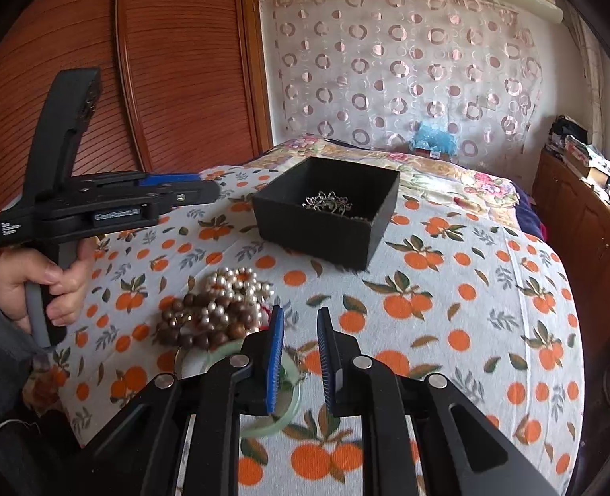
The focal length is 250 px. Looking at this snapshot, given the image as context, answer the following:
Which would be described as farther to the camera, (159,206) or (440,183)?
(440,183)

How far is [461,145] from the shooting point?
1559mm

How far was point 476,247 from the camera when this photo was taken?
0.799 feet

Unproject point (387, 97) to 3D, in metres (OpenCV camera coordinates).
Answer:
(0.674, -1.219, 1.637)

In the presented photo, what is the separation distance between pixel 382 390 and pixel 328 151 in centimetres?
143.0

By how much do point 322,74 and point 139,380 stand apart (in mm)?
2269

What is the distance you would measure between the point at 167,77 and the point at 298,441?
1.148 m

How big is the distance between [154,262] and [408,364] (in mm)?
296

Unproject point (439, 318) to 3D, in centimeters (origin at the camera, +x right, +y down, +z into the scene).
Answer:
(11.5, 6.0, 18.1)

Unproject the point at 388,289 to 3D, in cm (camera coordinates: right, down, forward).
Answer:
(7.6, 3.8, 21.1)

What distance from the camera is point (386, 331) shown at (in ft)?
0.589

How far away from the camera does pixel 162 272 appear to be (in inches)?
9.86

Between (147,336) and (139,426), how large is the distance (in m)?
0.177

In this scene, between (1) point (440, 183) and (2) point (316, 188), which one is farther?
(1) point (440, 183)

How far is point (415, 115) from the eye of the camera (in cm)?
163.3

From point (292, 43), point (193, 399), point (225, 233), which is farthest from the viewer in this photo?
point (292, 43)

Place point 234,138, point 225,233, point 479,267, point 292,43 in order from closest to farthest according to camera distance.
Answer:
point 479,267 < point 225,233 < point 234,138 < point 292,43

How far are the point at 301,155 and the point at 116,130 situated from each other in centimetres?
94.8

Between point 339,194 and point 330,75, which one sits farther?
point 330,75

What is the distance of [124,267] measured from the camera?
26.2 centimetres

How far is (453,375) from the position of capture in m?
0.141

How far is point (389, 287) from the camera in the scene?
0.700ft

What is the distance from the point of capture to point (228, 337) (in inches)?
6.54
